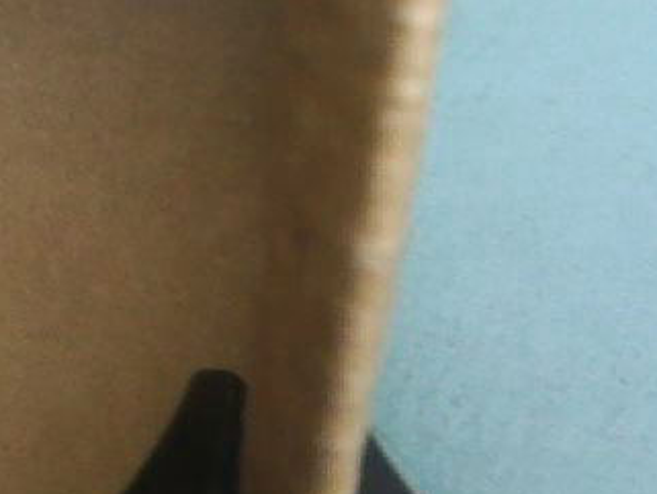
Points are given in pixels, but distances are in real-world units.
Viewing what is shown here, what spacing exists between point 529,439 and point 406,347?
0.046m

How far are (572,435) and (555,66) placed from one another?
0.121 meters

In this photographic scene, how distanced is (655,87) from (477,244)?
0.266 ft

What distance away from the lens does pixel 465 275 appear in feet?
1.088

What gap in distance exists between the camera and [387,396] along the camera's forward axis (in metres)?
0.323

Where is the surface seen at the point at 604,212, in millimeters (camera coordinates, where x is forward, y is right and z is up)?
(336, 89, 12)

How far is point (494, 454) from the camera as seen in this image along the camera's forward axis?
0.321m

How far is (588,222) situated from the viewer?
1.101 feet

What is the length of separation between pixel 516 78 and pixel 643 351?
0.097m

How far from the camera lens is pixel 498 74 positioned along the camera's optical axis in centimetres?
34.5

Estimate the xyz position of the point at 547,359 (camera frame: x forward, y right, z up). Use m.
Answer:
(0.327, 0.068, -0.035)

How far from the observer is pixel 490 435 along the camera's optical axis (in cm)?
32.2

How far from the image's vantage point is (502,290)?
331 mm

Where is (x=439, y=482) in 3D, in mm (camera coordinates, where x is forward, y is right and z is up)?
(319, 33, -72)

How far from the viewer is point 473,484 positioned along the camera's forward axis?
319mm

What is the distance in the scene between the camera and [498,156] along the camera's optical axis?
13.37 inches
